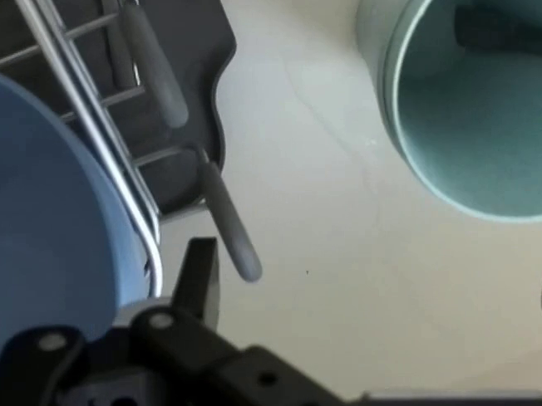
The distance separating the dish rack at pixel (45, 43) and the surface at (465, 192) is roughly 13.8 cm.
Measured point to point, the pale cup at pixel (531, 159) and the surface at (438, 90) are 8.6 cm apart.
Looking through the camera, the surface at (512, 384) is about 38.5 cm away.
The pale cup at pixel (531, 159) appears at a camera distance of 21.0 cm.
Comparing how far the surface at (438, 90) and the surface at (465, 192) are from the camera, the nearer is the surface at (465, 192).
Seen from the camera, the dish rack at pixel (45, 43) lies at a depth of 18.3 cm.
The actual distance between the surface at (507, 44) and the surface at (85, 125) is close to 17.1 cm.
